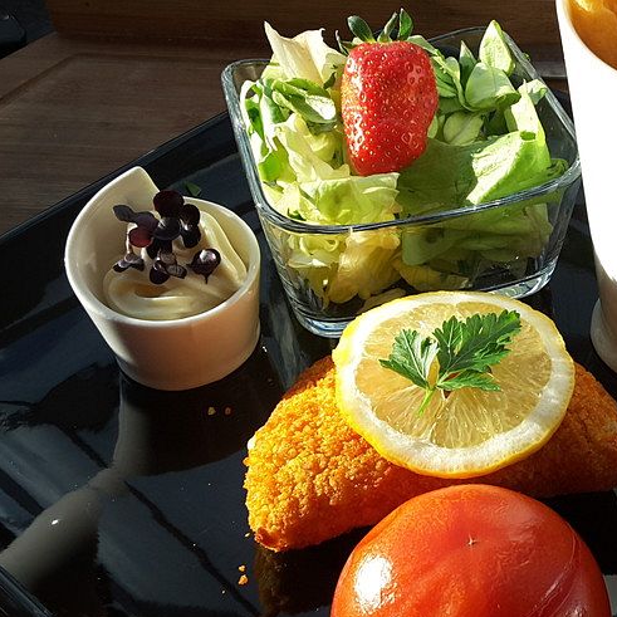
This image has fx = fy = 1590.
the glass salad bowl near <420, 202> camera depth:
50.5 cm
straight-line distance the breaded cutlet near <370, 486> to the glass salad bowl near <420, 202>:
10.9 cm
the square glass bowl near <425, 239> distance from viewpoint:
49.1 cm
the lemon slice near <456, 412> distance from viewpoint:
43.4 cm
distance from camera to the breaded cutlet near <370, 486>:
43.3 cm
